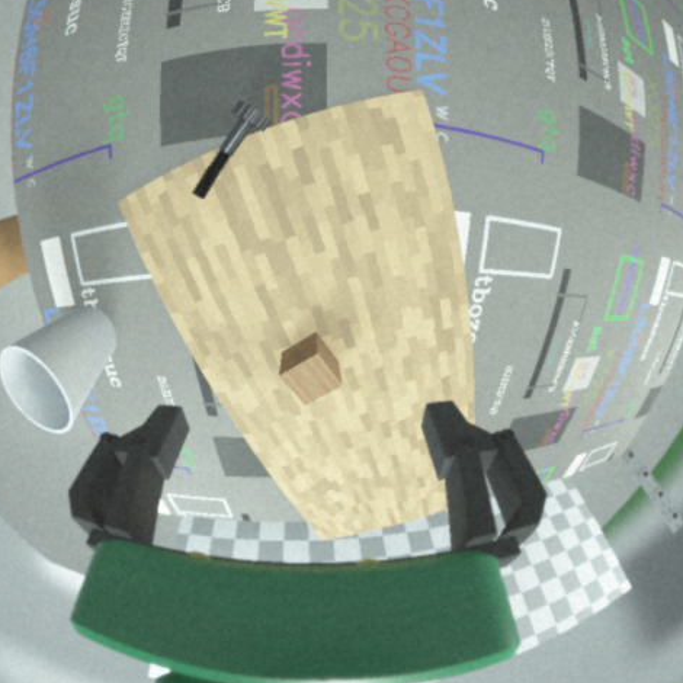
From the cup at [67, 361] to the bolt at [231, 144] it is 0.204m.
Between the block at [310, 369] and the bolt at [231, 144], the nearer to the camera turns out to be the bolt.
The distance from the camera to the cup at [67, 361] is 0.180m.
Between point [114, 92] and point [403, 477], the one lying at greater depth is point [403, 477].
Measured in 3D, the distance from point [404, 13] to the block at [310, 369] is 0.311m.
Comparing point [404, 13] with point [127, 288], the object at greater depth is point [127, 288].
